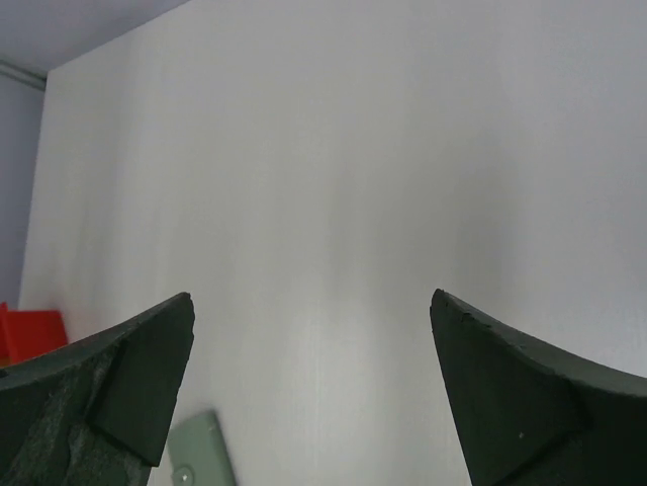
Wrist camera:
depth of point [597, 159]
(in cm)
27.4
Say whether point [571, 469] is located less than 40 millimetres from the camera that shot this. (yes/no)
No
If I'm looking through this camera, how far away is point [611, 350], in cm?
25.7
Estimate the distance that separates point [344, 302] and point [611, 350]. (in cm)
20.1
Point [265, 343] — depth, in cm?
40.3
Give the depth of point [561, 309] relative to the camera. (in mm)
274
